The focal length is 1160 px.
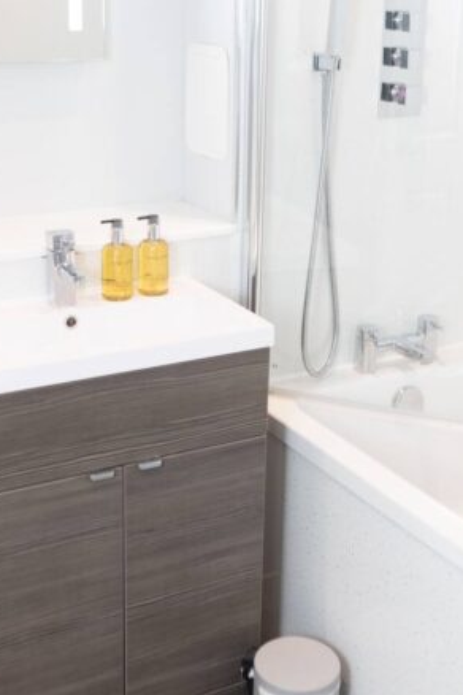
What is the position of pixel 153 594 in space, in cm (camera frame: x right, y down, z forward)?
(-16, 50, 238)

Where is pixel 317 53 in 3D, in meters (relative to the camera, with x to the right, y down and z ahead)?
(0.19, -0.66, 2.57)

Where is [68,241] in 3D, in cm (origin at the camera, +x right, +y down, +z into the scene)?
(-34, -22, 240)

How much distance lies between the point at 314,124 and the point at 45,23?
64 centimetres

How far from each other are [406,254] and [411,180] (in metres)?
0.18

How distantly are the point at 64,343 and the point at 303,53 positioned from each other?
85 cm

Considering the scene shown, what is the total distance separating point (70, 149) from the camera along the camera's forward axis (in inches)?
105

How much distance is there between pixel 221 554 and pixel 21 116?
1.05 meters

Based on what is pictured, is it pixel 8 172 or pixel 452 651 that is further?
pixel 8 172

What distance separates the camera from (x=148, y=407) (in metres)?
2.25

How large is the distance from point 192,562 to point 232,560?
0.10 meters

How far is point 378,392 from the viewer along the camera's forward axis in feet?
9.10

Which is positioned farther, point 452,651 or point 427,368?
point 427,368

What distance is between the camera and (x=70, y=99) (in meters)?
2.62

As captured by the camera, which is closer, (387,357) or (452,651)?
(452,651)

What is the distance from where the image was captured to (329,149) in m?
2.66

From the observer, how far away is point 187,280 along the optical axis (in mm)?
2602

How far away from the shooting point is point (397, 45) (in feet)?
8.36

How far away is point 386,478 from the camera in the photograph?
2.37 metres

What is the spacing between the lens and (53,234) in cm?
240

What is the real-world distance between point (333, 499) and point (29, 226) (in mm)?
898
